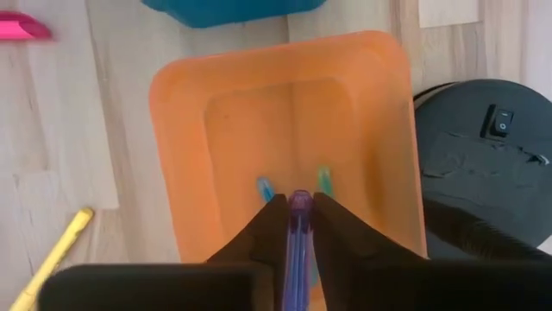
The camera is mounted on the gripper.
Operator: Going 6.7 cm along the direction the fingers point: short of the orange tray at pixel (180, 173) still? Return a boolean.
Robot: True
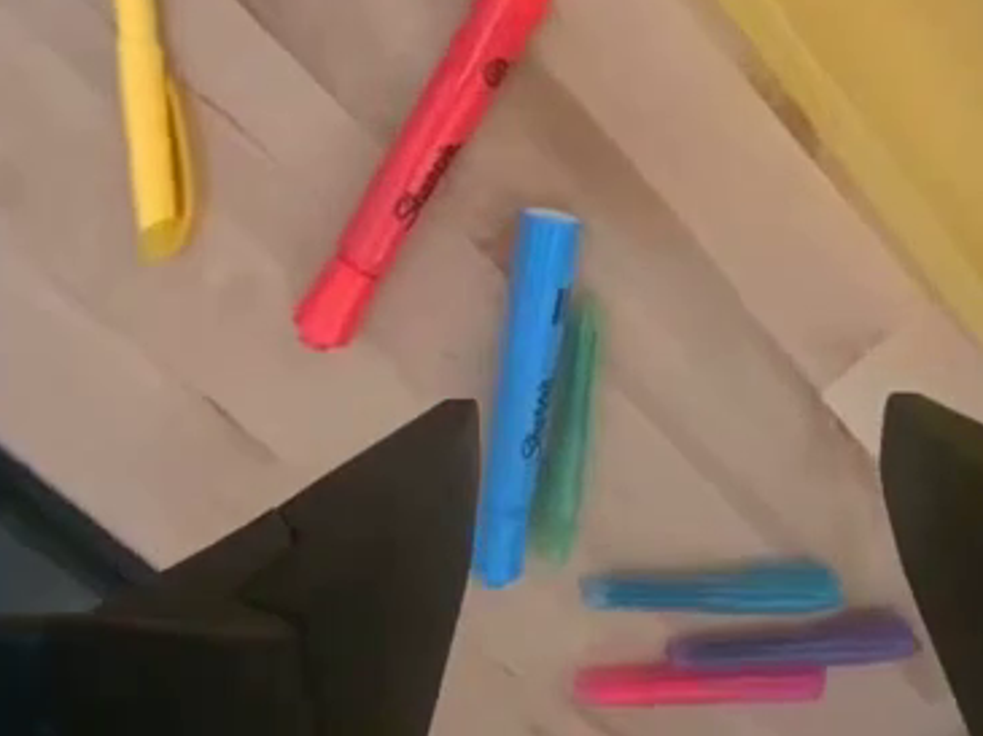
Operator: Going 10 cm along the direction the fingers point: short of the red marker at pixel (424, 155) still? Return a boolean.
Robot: True
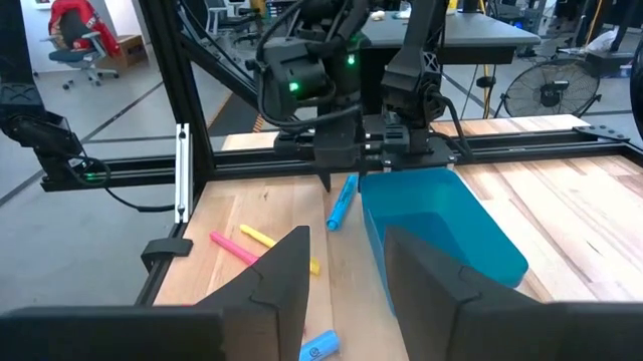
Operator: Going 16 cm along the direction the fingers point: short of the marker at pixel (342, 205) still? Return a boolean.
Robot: True
